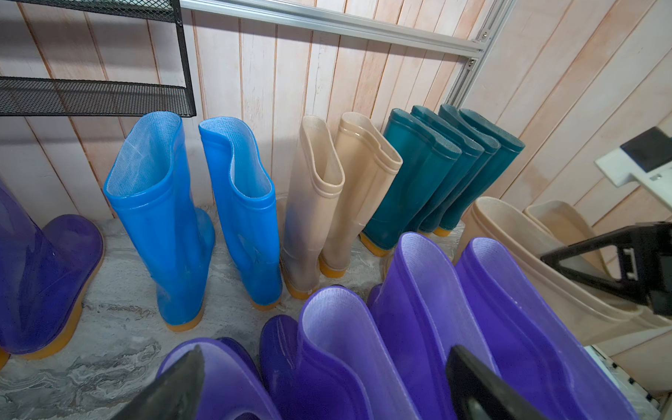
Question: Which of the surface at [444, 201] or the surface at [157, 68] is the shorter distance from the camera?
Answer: Looking at the surface at [444, 201] and the surface at [157, 68], the camera sits closer to the surface at [157, 68].

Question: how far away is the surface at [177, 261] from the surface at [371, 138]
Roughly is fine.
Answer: Measured point to point, the surface at [371, 138] and the surface at [177, 261] are 31 centimetres apart.

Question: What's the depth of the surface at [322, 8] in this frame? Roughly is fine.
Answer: The distance from the camera to the surface at [322, 8] comes out to 48 centimetres.

